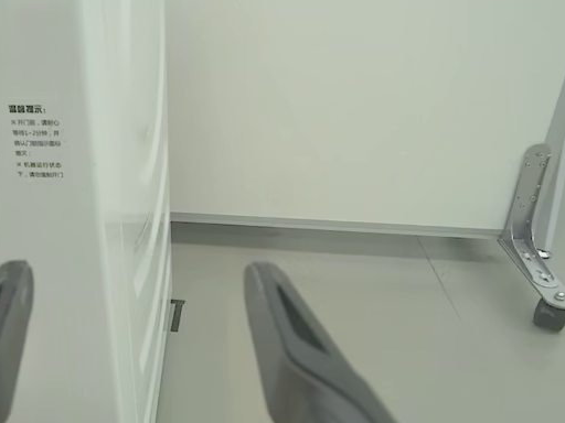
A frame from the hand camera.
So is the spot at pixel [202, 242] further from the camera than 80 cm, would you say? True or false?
True.
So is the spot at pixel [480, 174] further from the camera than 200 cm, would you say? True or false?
False.
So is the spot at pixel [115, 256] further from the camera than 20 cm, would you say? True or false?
True.
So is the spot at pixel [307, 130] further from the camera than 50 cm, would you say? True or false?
True.
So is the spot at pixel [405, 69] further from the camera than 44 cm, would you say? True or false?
True.
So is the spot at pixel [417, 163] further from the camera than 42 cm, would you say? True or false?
True.
